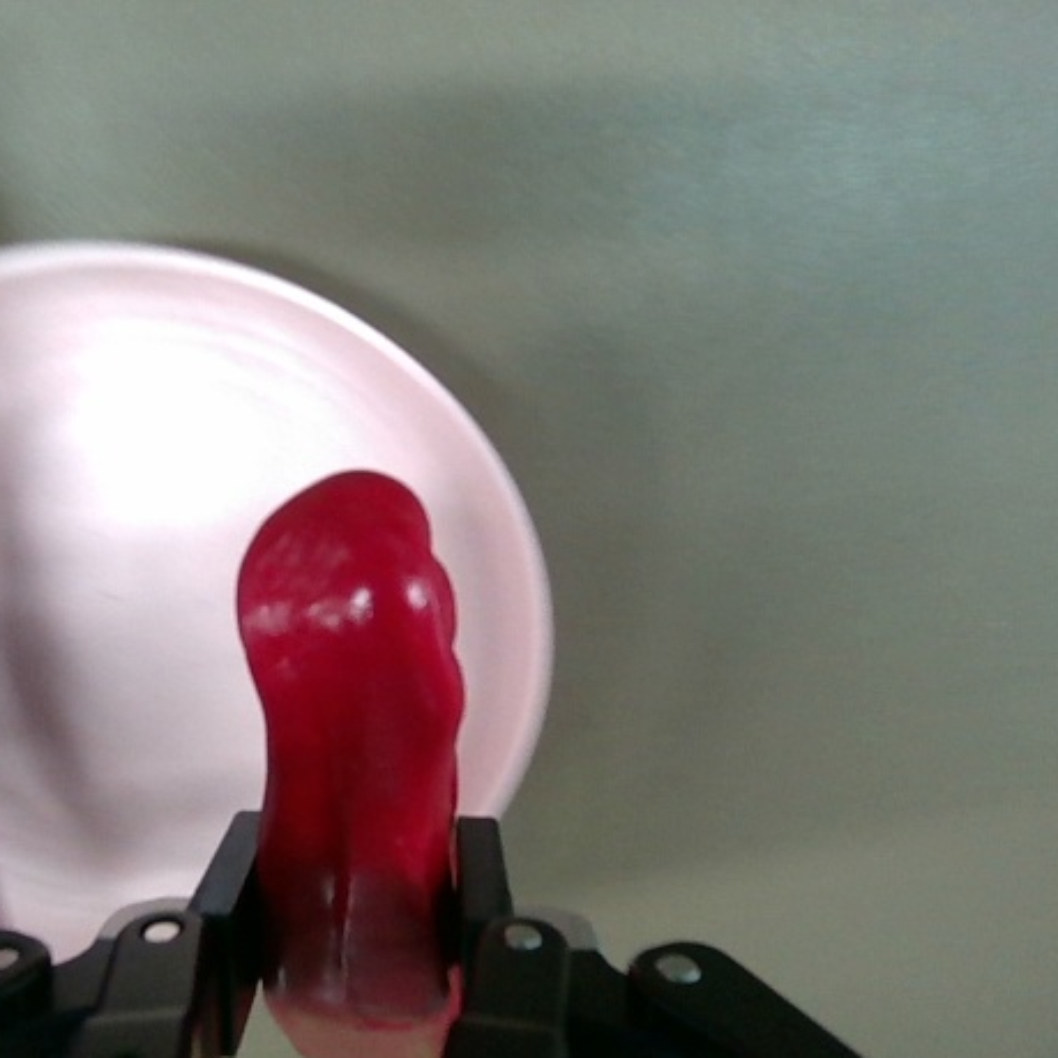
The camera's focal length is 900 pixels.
**Question:** Would you be wrong to say the pink plate at pixel x=137, y=577 is in neither the centre nor the right of the picture?
**Answer:** no

**Question:** Which thirds line could the red chili at pixel x=353, y=738 reach without crossing the centre of the frame: left or right?
**Answer:** left

